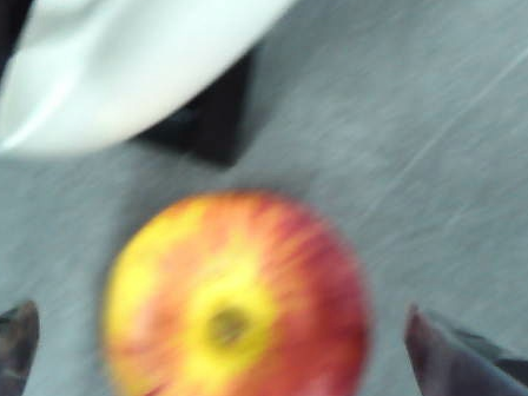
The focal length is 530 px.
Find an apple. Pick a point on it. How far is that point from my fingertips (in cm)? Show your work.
Where the fingertips would meet: pixel (224, 316), depth ≈ 13.4 cm
Apple: pixel (237, 315), depth ≈ 13.1 cm
Forward = object depth - fingertip depth = 13.1 - 13.4 = -0.3 cm
Right of the fingertips ≈ 0.3 cm
Down from the fingertips ≈ -0.1 cm
Total distance = sqrt(forward^2 + right^2 + down^2) = sqrt((-0.3)^2 + 0.3^2 + (-0.1)^2) = 0.4 cm
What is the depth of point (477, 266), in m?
0.207
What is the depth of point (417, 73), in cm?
22.6
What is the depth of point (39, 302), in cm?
19.8
